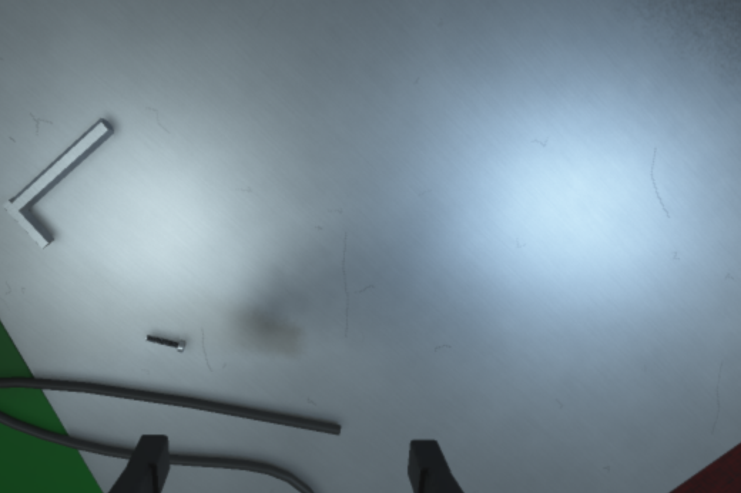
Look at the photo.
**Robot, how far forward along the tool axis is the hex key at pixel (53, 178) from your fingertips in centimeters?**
7.1

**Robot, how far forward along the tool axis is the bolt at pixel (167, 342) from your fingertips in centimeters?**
7.6

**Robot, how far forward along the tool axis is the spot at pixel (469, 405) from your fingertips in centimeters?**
7.7

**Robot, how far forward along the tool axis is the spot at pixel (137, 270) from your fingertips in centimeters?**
7.8

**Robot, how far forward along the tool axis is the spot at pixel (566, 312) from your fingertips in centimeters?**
7.4

